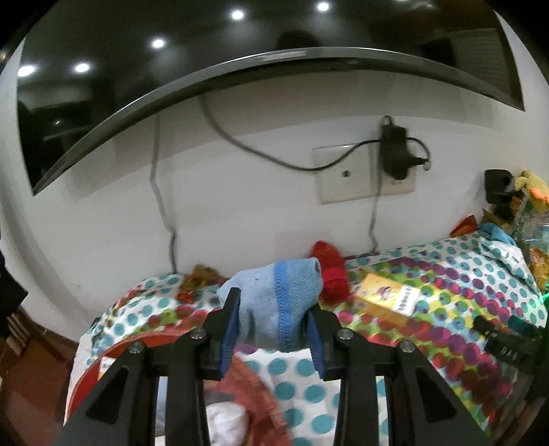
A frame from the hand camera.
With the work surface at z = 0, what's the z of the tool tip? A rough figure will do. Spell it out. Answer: Six inches.
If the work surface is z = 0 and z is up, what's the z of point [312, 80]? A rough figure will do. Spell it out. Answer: Twelve inches.
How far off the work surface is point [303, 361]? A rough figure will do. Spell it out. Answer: Zero inches.
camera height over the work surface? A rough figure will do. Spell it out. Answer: Ten inches.
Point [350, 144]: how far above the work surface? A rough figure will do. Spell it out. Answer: Eight inches.
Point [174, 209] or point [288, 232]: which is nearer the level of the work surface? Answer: Point [288, 232].
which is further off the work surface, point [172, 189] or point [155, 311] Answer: Point [172, 189].
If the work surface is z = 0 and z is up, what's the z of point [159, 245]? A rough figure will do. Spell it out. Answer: Three inches.
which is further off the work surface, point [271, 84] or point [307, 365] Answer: Point [271, 84].
